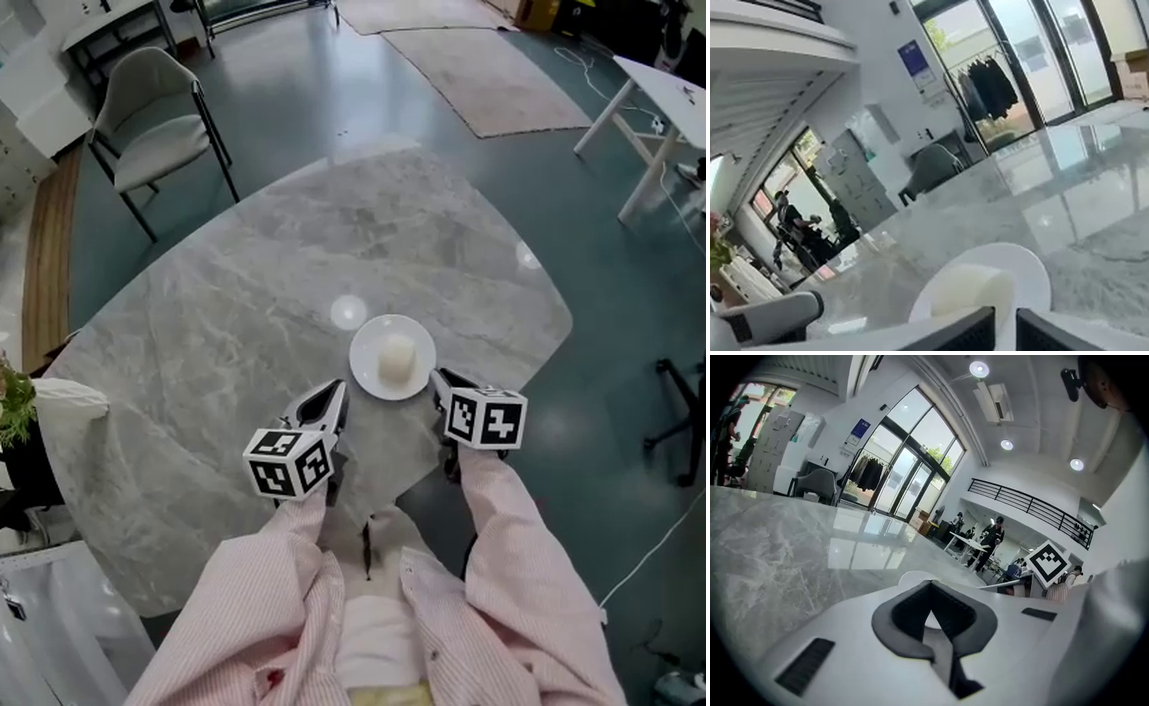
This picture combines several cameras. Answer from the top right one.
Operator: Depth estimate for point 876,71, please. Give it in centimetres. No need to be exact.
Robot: 322 cm.
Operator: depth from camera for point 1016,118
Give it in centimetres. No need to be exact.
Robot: 322 cm.
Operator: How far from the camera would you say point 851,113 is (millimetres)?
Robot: 3534 mm.
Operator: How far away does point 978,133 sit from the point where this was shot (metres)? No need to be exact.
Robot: 3.23 m.
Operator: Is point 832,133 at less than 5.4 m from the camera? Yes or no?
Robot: Yes.
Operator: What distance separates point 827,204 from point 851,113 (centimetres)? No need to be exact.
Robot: 219 cm.
